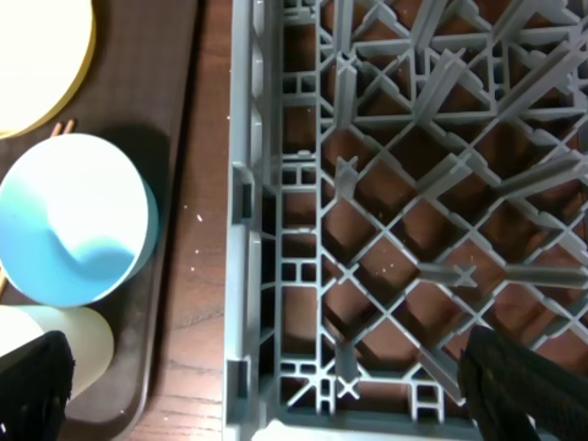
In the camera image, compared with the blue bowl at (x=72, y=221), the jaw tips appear lower.
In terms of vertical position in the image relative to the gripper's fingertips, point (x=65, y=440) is further down.
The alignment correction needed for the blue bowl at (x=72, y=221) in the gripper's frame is 15.1 cm left and 6.2 cm down.
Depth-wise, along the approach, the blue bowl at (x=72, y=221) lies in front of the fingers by 21.4 cm.
